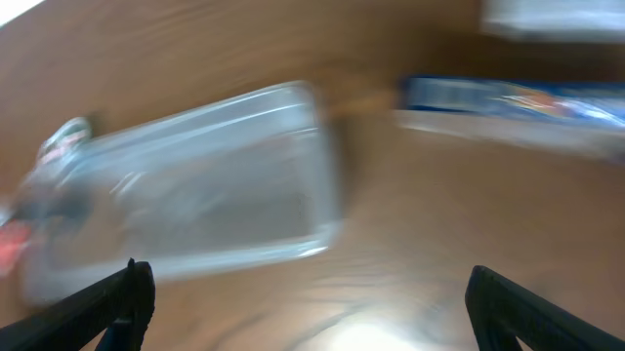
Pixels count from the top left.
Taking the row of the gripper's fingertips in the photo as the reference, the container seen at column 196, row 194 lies above it.
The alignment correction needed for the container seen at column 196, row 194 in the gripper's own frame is 0.135 metres left and 0.106 metres down.
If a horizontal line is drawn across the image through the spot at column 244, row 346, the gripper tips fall above it.
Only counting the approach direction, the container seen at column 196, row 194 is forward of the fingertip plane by 0.258 metres.
